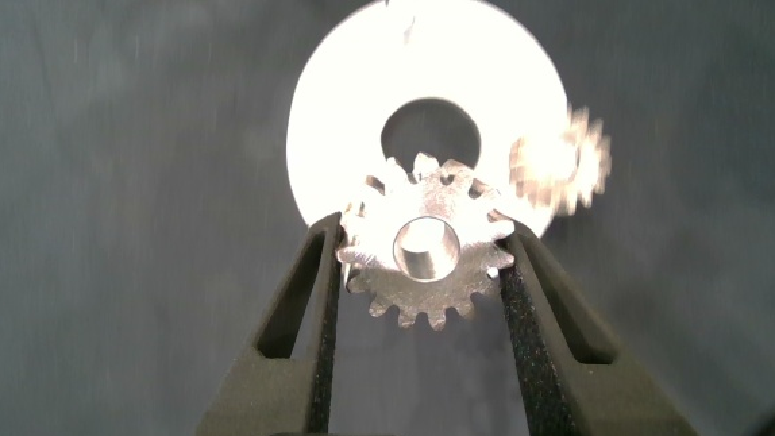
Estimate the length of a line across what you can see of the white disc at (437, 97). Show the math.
Actual span ≈ 13.3 cm
Edge pixels: (290, 120), (559, 79)
Span in pixels = √((559 - 290)² + (120 - 79)²) = 272 px
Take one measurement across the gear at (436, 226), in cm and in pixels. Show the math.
Actual span ≈ 4.0 cm
Edge pixels: (372, 303), (476, 180)
Span in pixels = √((476 - 372)² + (303 - 180)²) = 161 px
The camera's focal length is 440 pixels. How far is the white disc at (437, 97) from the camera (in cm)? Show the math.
Depth = focal length × actual span / span in pixels = 440 × 13.3 / 272 = 21.5 cm
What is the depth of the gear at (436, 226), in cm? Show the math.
Depth = focal length × actual span / span in pixels = 440 × 4.0 / 161 = 10.9 cm
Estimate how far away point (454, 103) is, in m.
0.211
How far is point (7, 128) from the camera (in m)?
0.204
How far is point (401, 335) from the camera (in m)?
0.222
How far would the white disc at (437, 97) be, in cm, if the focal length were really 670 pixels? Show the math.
Depth = focal length × actual span / span in pixels = 670 × 13.3 / 272 = 32.8 cm
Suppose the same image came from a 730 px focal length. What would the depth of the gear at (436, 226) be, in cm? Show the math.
Depth = focal length × actual span / span in pixels = 730 × 4.0 / 161 = 18.1 cm
